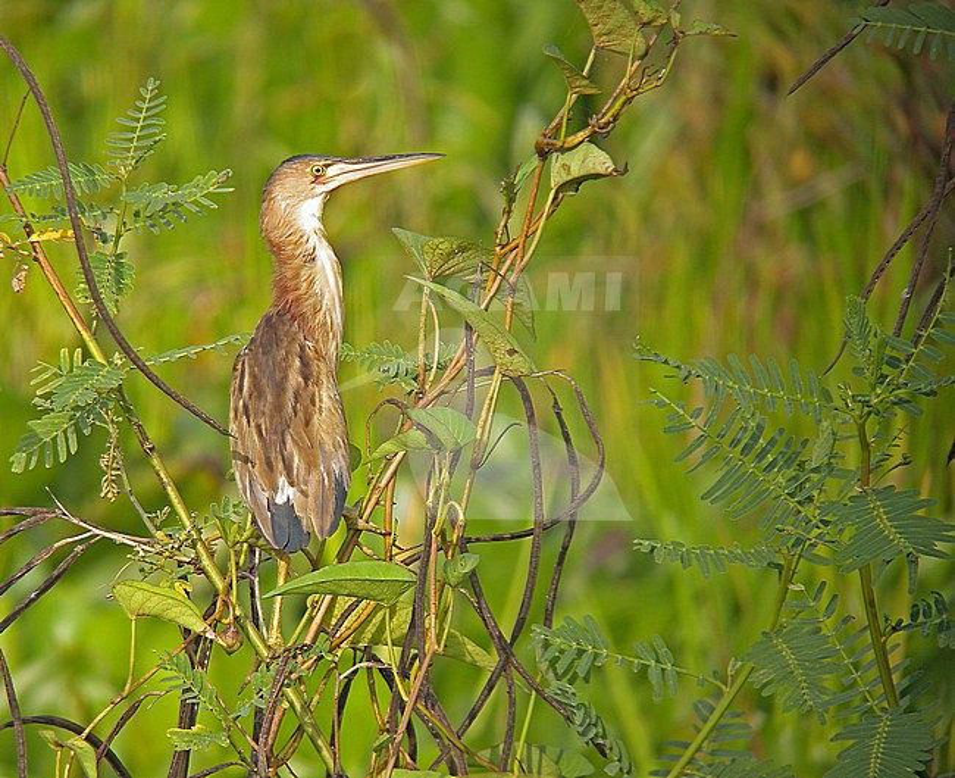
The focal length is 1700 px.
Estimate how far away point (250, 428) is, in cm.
94.3
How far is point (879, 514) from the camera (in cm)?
82.3
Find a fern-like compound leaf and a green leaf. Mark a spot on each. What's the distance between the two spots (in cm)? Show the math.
Fern-like compound leaf: at (707, 555), depth ≈ 88.2 cm
Green leaf: at (353, 581), depth ≈ 77.9 cm
Gap in the image plane ≈ 17.6 cm
Depth gap = 88.2 − 77.9 = 10.3 cm
Total distance = √(gap in the image plane² + depth gap²) = √(17.6² + 10.3²) = 20.4 cm
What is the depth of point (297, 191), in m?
0.977
